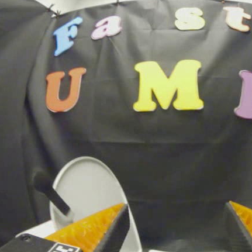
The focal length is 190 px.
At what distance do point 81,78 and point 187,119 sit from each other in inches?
30.55

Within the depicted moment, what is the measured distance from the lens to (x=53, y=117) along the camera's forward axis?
51.02 inches

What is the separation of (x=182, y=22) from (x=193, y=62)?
384 millimetres

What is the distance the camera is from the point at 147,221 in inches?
41.32

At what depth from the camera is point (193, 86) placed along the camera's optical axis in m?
0.980

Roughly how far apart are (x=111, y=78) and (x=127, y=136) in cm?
42.7

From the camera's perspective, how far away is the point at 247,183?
33.86 inches

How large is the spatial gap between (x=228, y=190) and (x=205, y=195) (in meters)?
0.140

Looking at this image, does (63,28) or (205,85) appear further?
(63,28)

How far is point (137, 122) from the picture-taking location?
108.7cm

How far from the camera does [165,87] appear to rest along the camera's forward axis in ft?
3.393

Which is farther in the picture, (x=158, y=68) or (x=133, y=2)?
(x=133, y=2)

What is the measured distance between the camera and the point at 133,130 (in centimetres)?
109.8

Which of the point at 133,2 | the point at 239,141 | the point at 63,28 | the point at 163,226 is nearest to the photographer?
the point at 239,141

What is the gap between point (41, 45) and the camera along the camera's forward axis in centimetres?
136.0

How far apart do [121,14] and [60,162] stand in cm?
129.8

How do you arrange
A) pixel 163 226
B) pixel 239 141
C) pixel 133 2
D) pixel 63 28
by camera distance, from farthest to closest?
pixel 63 28
pixel 133 2
pixel 163 226
pixel 239 141

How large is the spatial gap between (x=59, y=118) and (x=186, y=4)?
1295 millimetres

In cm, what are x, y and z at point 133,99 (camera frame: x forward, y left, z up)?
(110.2, -3.7, 18.0)

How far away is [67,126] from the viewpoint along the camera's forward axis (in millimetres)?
1257

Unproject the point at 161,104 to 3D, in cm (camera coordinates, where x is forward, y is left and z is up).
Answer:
(103.6, -19.6, 13.9)

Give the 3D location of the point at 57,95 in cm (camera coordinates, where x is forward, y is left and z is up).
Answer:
(127.7, 50.5, 24.4)
